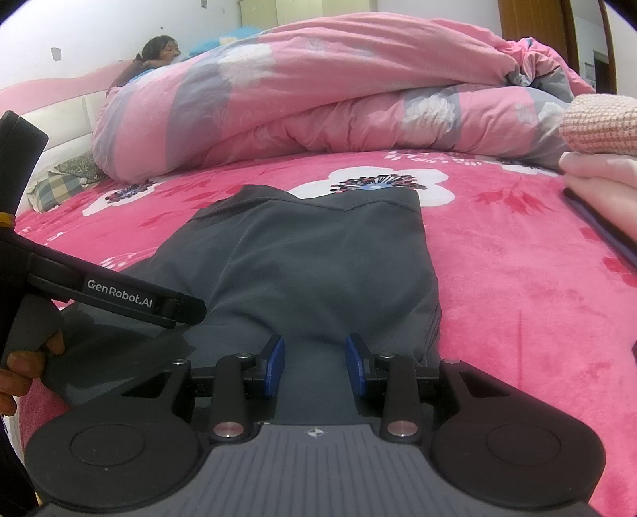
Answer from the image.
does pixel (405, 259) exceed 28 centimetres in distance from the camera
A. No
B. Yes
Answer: A.
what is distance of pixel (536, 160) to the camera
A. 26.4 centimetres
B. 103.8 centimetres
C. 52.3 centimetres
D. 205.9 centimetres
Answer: C.
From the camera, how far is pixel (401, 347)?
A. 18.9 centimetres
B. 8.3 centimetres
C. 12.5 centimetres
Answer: C.
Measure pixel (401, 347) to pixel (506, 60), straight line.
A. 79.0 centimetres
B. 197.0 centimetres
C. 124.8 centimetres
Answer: A.
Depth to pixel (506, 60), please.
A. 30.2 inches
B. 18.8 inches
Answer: B.
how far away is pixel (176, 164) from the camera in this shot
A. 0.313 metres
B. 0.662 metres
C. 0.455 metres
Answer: B.
